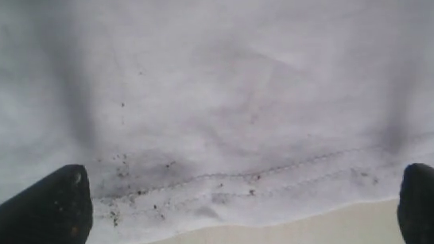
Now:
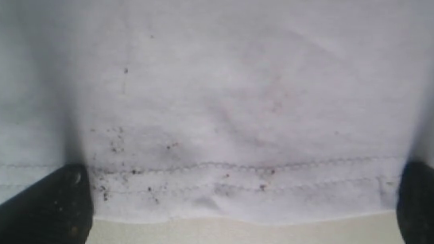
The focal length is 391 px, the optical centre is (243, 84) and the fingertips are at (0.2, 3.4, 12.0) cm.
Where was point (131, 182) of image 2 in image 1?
[138, 202]
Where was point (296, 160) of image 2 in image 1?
[279, 164]
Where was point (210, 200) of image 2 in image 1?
[209, 209]
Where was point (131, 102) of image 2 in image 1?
[130, 131]
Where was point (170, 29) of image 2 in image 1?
[155, 64]
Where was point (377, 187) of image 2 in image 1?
[353, 178]
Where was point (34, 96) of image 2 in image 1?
[47, 136]
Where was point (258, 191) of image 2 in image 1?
[249, 196]
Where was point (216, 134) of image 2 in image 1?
[207, 149]
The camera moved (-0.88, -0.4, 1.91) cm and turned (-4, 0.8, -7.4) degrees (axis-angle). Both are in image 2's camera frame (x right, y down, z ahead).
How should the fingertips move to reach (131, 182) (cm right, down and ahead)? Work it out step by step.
Same point in image 1: (138, 202)
Lens distortion: small
Without the rotation = (138, 202) rotated by (4, -0.8, 7.4) degrees = (122, 159)
Parallax in y = 159 - 182 = -23 px
Pixels from centre = 159 - 84 = 75 px
Depth = (focal length * move down - pixels from centre * move ahead) / parallax = (391 * (-0.4) - 75 * 1.91) / (-23) = (-156.4 - 143.25) / (-23) = -299.65 / (-23) = 13.0 cm
Right of the camera = (x - centre x) * depth / focal length = (131 - 243) * 13.0 / 391 = -3.7 cm
Down from the camera = (y - centre y) * depth / focal length = (182 - 84) * 13.0 / 391 = 3.3 cm
Offset = (right, down, depth) - fingertips = (-3.7, 3.3, 13.0) - (0.2, 3.4, 12.0) = (-3.9, -0.1, 1.0) cm
If I closed now, would that point be between the fingertips? maybe
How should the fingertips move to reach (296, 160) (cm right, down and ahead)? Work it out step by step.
Same point in image 1: (279, 164)
Lens distortion: small
Without the rotation = (279, 164) rotated by (4, -0.8, 7.4) degrees = (264, 139)
Parallax in x = 264 - 296 = -32 px
Pixels from centre = 264 - 243 = 21 px
Depth = (focal length * move right - pixels from centre * move ahead) / parallax = (391 * (-0.88) - 21 * 1.91) / (-32) = (-344.08 - 40.11) / (-32) = -384.19 / (-32) = 12.0 cm
Right of the camera = (x - centre x) * depth / focal length = (296 - 243) * 12.0 / 391 = 1.6 cm
Down from the camera = (y - centre y) * depth / focal length = (160 - 84) * 12.0 / 391 = 2.3 cm
Offset = (right, down, depth) - fingertips = (1.6, 2.3, 12.0) - (0.2, 3.4, 12.0) = (1.4, -1.1, 0.0) cm
If I closed now, would that point be between the fingertips? yes
